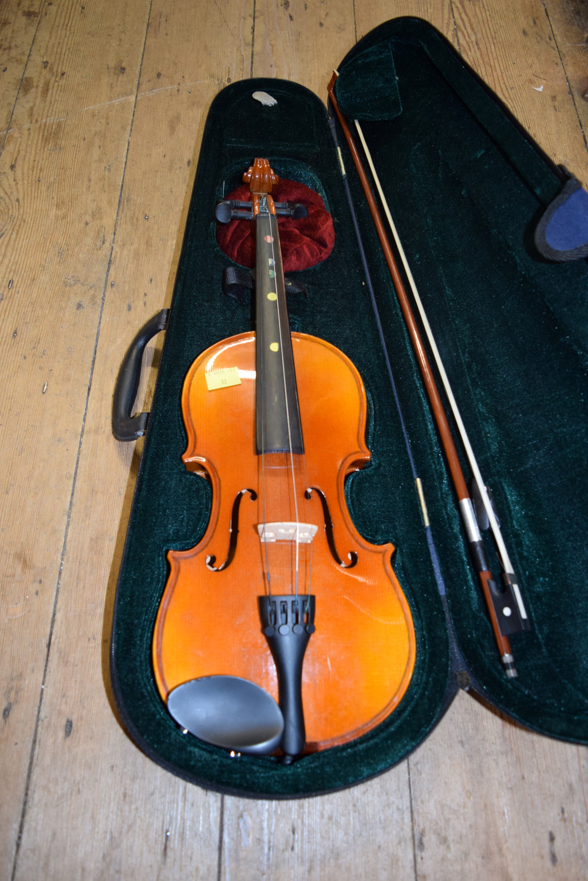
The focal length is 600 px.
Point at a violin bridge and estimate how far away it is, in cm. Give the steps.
Pixel: (286, 532)
Endpoints: (257, 531), (316, 533)
Apparent size = √((316 − 257)² + (533 − 531)²) = 59 px
Physical size ≈ 4.8 cm
Depth = focal length × physical size ÷ apparent size = 600 × 4.8 ÷ 59 = 48.8 cm
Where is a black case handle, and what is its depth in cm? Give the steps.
Pixel: (132, 382)
Endpoints: (119, 440), (161, 309)
Apparent size = √((161 − 119)² + (440 − 309)²) = 138 px
Physical size ≈ 14.8 cm
Depth = focal length × physical size ÷ apparent size = 600 × 14.8 ÷ 138 = 64.3 cm
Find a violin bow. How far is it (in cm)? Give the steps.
Pixel: (495, 599)
Endpoints: (336, 75), (517, 674)
Apparent size = √((517 − 336)² + (674 − 75)²) = 626 px
Physical size ≈ 56.0 cm
Depth = focal length × physical size ÷ apparent size = 600 × 56.0 ÷ 626 = 53.7 cm
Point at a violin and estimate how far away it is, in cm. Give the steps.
Pixel: (280, 537)
Endpoints: (258, 159), (289, 762)
Apparent size = √((289 − 258)² + (762 − 159)²) = 604 px
Physical size ≈ 49.2 cm
Depth = focal length × physical size ÷ apparent size = 600 × 49.2 ÷ 604 = 48.9 cm
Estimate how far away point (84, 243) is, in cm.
82.3
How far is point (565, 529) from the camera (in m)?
0.539
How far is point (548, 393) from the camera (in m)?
0.567
